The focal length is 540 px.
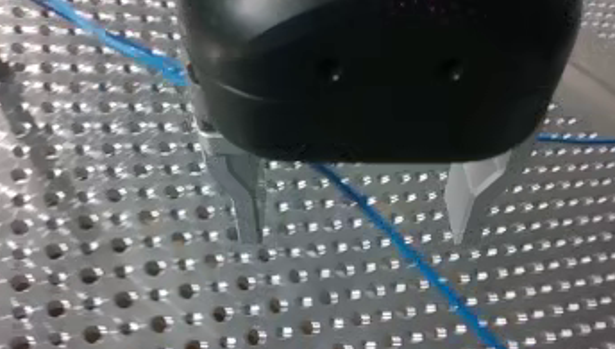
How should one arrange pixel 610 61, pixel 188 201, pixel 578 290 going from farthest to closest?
pixel 610 61 → pixel 578 290 → pixel 188 201

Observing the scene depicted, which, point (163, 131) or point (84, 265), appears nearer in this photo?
point (84, 265)

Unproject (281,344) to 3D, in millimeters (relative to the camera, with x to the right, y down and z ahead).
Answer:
(-13, 83, 262)

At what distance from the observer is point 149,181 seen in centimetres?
28.9

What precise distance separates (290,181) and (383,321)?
0.311 feet

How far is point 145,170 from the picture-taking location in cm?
29.5

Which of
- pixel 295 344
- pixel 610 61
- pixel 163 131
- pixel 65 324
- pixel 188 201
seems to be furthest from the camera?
pixel 610 61

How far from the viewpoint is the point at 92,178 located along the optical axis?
28.1 cm

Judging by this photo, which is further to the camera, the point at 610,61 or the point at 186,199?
the point at 610,61

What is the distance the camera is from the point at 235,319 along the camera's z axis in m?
0.262

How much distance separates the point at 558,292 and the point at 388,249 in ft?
0.375

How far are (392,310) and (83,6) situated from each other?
0.259 m

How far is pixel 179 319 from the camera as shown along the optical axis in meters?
0.254

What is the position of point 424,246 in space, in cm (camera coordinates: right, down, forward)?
(7.0, 4.2, 31.9)

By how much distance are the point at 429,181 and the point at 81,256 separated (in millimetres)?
209

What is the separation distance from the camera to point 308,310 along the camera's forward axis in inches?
10.87

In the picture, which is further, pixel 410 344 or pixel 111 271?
pixel 410 344

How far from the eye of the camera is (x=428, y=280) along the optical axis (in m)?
0.306

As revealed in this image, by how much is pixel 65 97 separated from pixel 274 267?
14.7 centimetres

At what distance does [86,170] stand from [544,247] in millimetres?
280

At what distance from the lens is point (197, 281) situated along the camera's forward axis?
0.267m

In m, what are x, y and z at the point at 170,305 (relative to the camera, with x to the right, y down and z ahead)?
(-0.065, 0.062, 0.257)

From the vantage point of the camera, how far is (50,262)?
0.827 ft
